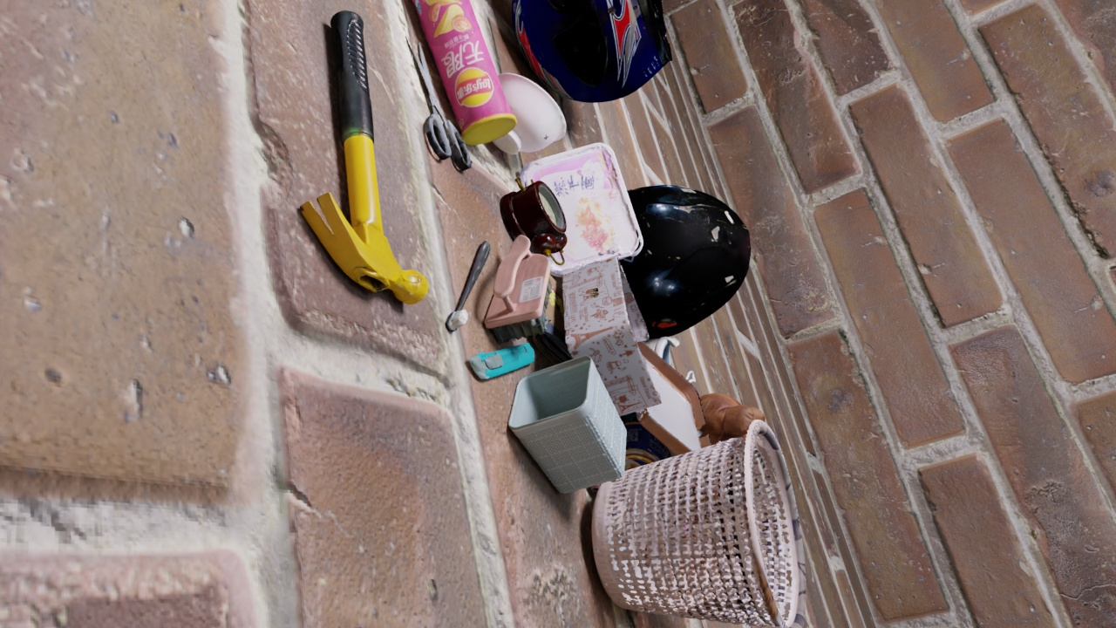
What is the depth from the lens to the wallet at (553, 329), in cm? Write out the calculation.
Edges: (554, 280), (566, 361)
Actual size across the line of sight ≈ 10.2 cm
Size in pixels = √((566 − 554)² + (361 − 280)²) = 82 px
Focal length ≈ 800 px
Depth = focal length × actual size / size in pixels = 800 × 10.2 / 82 = 99.5 cm
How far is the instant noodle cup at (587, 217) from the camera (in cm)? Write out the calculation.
Edges: (562, 152), (598, 262)
Actual size across the line of sight ≈ 16.1 cm
Size in pixels = √((598 − 562)² + (262 − 152)²) = 116 px
Depth = focal length × actual size / size in pixels = 800 × 16.1 / 116 = 111.0 cm
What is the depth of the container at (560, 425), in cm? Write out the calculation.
Edges: (539, 370), (597, 485)
Actual size across the line of sight ≈ 13.8 cm
Size in pixels = √((597 − 539)² + (485 − 370)²) = 129 px
Depth = focal length × actual size / size in pixels = 800 × 13.8 / 129 = 85.6 cm
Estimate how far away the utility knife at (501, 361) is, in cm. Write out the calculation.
Edges: (470, 369), (534, 352)
Actual size across the line of sight ≈ 7.1 cm
Size in pixels = √((534 − 470)² + (369 − 352)²) = 66 px
Depth = focal length × actual size / size in pixels = 800 × 7.1 / 66 = 86.1 cm
